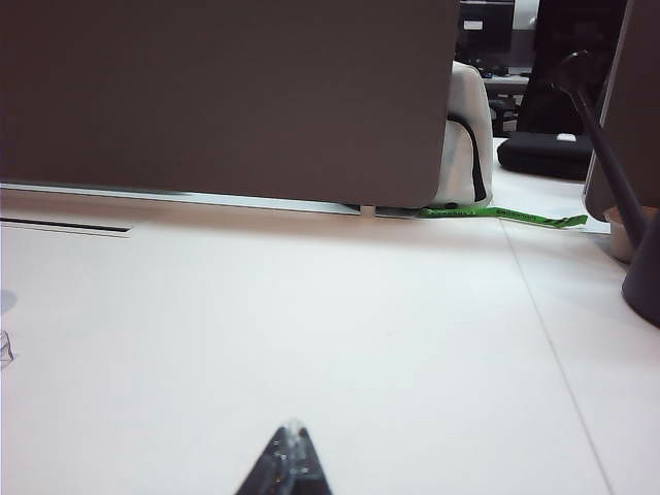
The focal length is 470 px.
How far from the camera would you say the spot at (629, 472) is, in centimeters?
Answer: I'd estimate 29.7 centimeters.
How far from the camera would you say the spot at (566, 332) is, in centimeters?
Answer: I'd estimate 44.1 centimeters.
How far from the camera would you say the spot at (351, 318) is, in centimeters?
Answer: I'd estimate 45.6 centimeters.
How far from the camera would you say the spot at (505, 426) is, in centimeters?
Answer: I'd estimate 33.2 centimeters.
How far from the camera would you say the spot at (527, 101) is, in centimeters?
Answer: I'd estimate 288.1 centimeters.
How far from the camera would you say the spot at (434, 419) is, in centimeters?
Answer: I'd estimate 33.6 centimeters.
